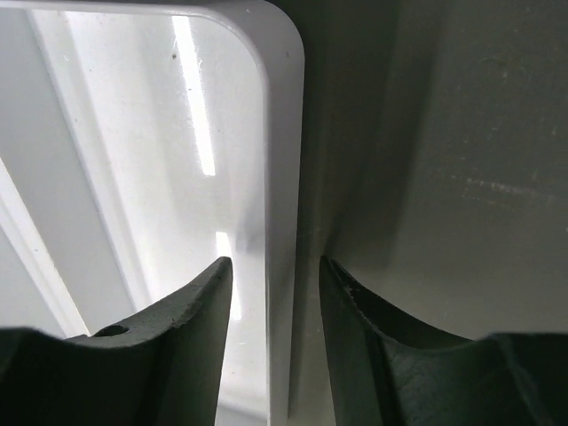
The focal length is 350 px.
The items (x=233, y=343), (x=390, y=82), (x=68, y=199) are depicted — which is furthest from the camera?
(x=233, y=343)

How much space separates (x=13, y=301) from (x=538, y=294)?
332 millimetres

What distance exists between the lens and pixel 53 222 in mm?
153

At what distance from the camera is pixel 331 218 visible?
0.454ft

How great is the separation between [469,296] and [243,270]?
0.098 meters

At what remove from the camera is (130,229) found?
176 mm

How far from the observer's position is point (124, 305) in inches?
8.16

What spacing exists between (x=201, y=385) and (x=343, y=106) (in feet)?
0.303

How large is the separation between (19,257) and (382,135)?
23.7cm

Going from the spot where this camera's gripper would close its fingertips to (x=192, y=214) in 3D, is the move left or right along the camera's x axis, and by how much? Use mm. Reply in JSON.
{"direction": "left", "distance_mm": 38}

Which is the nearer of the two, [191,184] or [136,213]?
[191,184]

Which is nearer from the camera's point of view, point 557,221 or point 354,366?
point 354,366

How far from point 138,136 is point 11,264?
16.5 cm

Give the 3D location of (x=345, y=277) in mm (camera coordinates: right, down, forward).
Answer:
(20, 20, 115)

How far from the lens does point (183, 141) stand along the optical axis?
0.137 m

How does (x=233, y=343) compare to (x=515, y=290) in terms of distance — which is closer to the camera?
(x=515, y=290)

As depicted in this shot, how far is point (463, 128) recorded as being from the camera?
0.106 m

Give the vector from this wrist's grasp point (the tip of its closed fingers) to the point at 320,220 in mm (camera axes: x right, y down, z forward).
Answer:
(19, -18, -8)

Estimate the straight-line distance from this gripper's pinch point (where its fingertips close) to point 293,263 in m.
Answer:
0.008

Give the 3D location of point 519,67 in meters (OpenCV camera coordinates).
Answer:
(0.064, -0.040, 0.093)

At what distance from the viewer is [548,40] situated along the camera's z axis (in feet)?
0.290

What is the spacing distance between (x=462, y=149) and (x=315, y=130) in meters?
0.048

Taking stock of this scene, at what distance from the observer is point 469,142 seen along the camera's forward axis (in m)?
0.107

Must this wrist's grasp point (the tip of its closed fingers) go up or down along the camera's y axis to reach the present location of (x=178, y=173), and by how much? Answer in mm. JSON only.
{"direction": "up", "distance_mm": 38}

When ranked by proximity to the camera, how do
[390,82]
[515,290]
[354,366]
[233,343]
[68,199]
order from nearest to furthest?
[354,366] → [390,82] → [515,290] → [68,199] → [233,343]

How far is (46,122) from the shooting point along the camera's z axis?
139mm

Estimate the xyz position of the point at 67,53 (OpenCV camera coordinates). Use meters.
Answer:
(-0.082, -0.061, 0.130)
